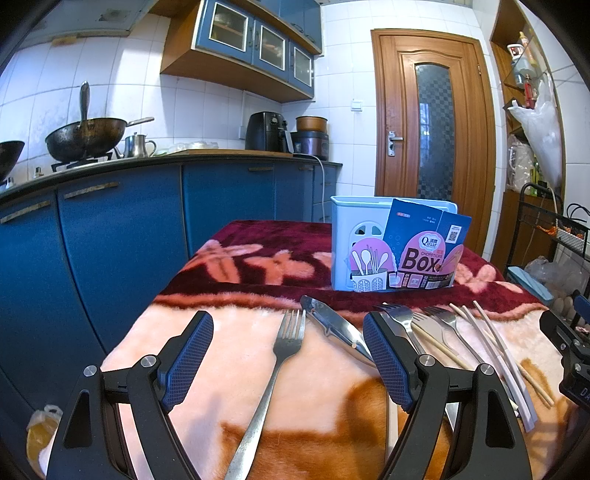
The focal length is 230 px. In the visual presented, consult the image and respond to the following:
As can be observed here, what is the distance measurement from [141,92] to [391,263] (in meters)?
1.235

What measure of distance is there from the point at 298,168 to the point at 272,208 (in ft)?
0.958

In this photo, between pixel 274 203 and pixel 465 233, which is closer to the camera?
pixel 465 233

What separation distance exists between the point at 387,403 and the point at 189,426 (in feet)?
0.428

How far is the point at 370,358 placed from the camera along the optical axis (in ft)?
0.497

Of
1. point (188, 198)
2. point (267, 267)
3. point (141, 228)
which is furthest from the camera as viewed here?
point (188, 198)

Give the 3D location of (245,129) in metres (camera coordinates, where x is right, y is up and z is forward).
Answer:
(-0.300, 0.837, 1.370)

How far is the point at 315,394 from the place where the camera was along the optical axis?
0.440 ft

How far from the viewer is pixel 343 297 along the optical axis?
252 mm

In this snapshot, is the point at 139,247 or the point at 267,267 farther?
the point at 139,247

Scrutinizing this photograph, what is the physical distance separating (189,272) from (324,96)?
5.529ft

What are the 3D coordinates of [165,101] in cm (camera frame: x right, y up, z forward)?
(-63.6, 77.2, 84.3)

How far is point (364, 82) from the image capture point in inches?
48.42

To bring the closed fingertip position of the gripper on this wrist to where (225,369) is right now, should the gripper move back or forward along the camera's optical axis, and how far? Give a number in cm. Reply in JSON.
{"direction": "forward", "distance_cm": 2.1}

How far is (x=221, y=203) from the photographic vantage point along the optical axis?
0.748 meters

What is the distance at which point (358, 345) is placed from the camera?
0.526 feet

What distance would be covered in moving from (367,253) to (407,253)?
0.048m

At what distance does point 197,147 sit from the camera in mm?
893

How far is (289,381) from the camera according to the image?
0.145 metres

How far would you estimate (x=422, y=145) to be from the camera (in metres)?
1.193

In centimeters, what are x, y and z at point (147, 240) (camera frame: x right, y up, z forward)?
(-39.4, 3.4, 54.1)

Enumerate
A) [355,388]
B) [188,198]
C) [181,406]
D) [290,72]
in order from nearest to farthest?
[181,406]
[355,388]
[188,198]
[290,72]

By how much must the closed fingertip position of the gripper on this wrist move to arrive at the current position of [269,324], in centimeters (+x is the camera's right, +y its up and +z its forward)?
(-1.9, -3.3, 7.5)

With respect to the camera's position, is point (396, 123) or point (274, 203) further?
point (396, 123)

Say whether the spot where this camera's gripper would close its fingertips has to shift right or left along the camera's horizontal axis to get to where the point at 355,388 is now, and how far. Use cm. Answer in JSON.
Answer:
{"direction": "right", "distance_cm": 4.7}

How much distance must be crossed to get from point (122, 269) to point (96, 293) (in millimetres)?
104

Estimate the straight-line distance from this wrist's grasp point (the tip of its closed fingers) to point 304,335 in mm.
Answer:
73
